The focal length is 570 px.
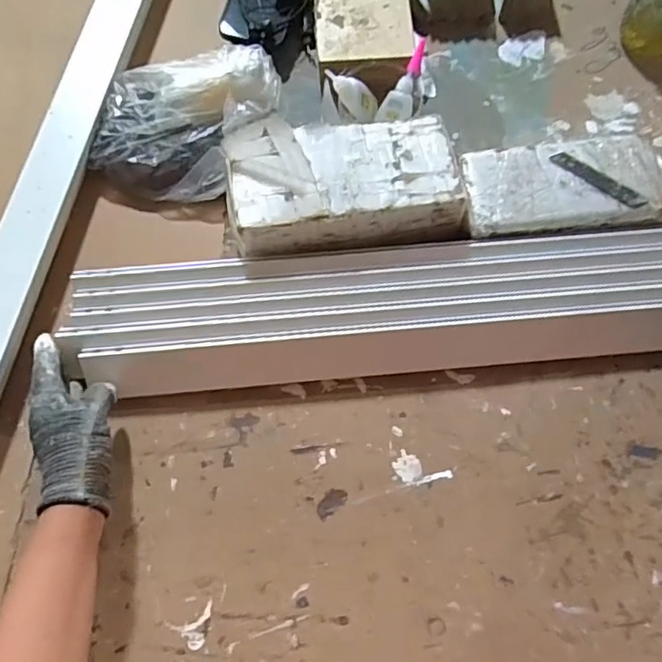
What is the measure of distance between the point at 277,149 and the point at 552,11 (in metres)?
0.456

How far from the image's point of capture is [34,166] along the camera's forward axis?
0.595 meters

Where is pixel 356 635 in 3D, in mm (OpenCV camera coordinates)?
(22, 260, 489)

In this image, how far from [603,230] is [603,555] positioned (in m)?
0.310

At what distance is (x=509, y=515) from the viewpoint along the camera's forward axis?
52.9 centimetres

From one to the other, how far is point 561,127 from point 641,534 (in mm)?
456

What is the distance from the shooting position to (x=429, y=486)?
0.538 metres

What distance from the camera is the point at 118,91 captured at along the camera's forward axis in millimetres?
643

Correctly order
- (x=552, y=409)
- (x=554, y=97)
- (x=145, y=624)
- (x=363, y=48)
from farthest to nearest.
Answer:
1. (x=554, y=97)
2. (x=363, y=48)
3. (x=552, y=409)
4. (x=145, y=624)

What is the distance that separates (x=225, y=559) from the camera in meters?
0.515

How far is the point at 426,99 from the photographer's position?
70.3cm

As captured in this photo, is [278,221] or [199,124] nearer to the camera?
[278,221]

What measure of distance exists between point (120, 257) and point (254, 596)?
395 mm

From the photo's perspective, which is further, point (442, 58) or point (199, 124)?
point (442, 58)

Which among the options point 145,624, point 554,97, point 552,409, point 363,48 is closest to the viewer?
point 145,624

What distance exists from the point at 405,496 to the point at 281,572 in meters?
0.131

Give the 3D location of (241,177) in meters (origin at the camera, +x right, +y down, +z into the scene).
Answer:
(-0.086, -0.147, 0.549)

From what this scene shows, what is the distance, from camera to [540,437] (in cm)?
55.6

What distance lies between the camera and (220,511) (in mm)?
531

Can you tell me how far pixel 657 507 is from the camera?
534 mm

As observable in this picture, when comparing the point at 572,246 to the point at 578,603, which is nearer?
the point at 578,603

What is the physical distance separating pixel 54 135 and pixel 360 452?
1.504 feet

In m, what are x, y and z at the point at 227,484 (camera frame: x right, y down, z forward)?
(-0.097, 0.145, 0.539)
